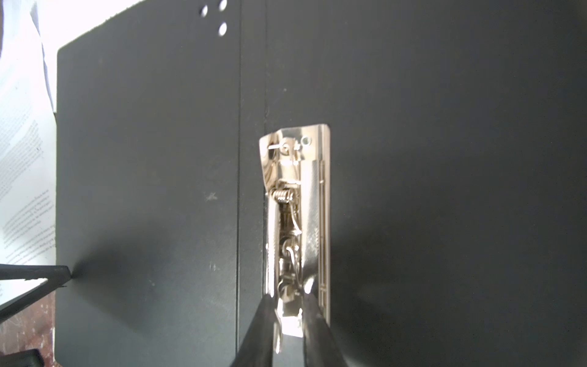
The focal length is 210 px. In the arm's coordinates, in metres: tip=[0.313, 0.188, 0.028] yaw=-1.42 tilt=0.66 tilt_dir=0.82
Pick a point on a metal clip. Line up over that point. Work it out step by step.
Metal clip: at (298, 207)
Where the gripper would land: (289, 296)
Error right in the image: about 0.005 m
Error up in the image: about 0.041 m
Image right, in the arm's axes = (cos(yaw), sin(yaw)) = (cos(-1.42), sin(-1.42)) = (0.150, -0.989)
Image up, in the arm's axes = (-sin(yaw), cos(yaw)) = (0.989, 0.150)
Move = error right * image right + error up * image up = 0.005 * (0.150, -0.989) + 0.041 * (0.989, 0.150) = (0.041, 0.001) m
Target = tip + move = (0.313, 0.188) + (0.041, 0.001) = (0.354, 0.189) m
Length of the move = sqrt(0.041^2 + 0.001^2) = 0.041 m
Lined up already (within 0.02 m)? 0.041 >= 0.02, so no
